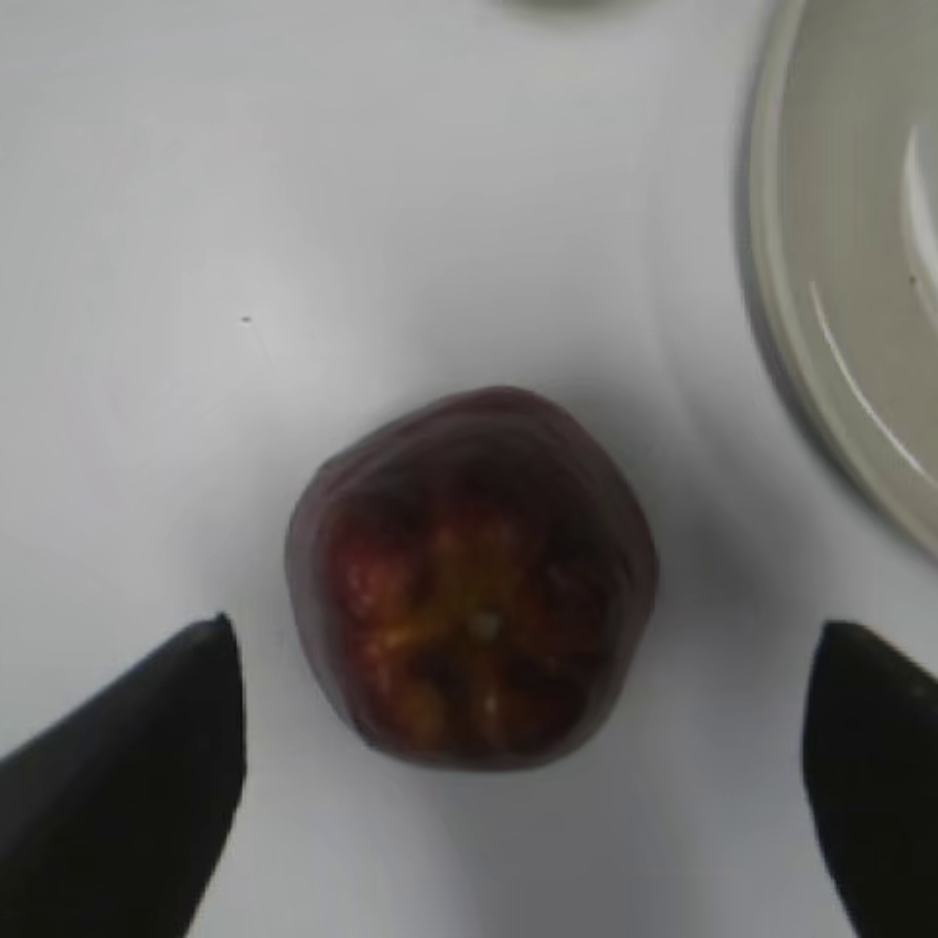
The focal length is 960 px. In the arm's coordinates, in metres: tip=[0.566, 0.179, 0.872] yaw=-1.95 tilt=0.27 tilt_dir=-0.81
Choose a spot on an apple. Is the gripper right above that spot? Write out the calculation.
Apple: at (473, 575)
Where the gripper would land: (496, 616)
Gap right in the picture ≈ -0.004 m
Gap up in the picture ≈ 0.006 m
Picture right, in the arm's axes = (cos(yaw), sin(yaw)) = (cos(-1.95), sin(-1.95)) = (-0.370, -0.929)
Picture up, in the arm's axes = (-sin(yaw), cos(yaw)) = (0.929, -0.370)
Move = gap right · picture right + gap up · picture up = -0.004 · (-0.370, -0.929) + 0.006 · (0.929, -0.370) = (0.007, 0.001) m
New position = tip + move = (0.566, 0.179) + (0.007, 0.001) = (0.573, 0.180) m
Length of the move = √(0.007² + 0.001²) = 0.007 m
Lined up (within 0.02 m)? 0.007 < 0.02, so yes
